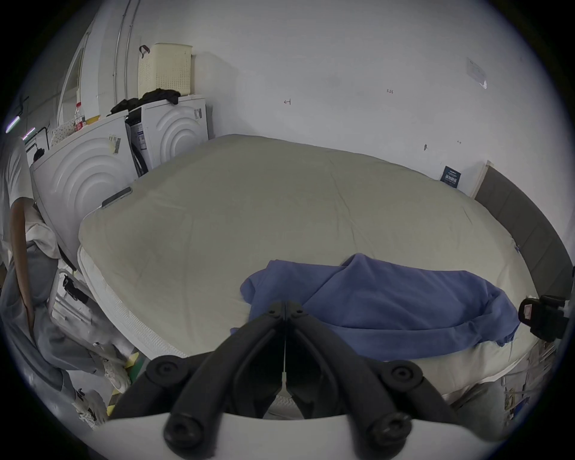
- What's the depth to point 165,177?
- 54.0 cm.
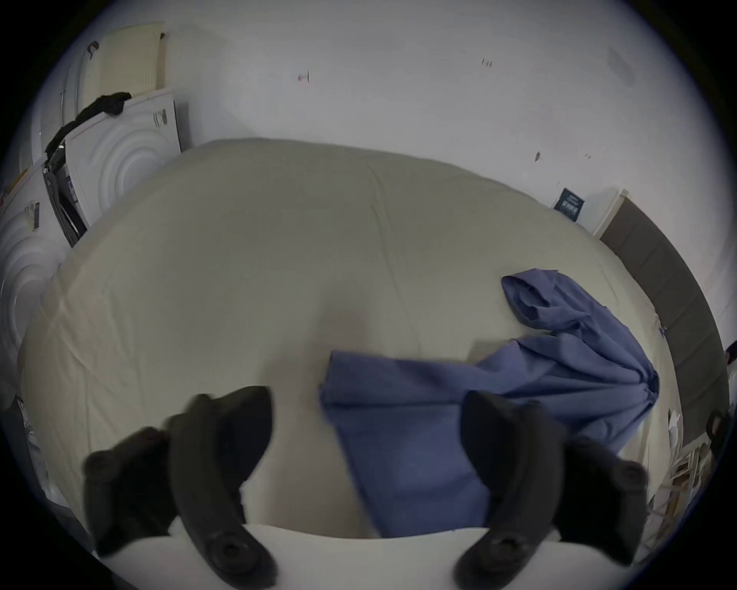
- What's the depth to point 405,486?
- 11.2 cm.
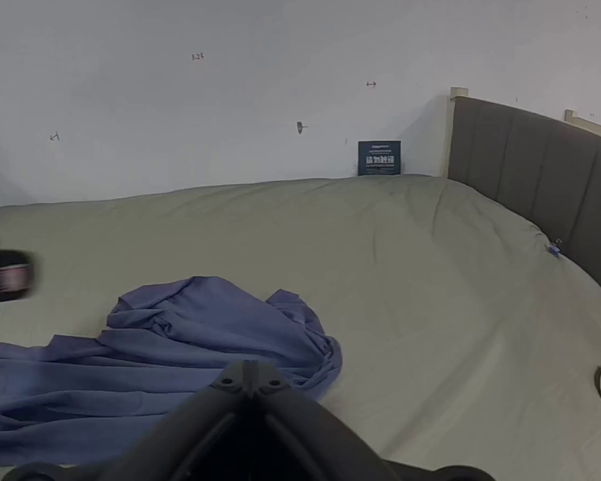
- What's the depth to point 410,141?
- 115.1 cm.
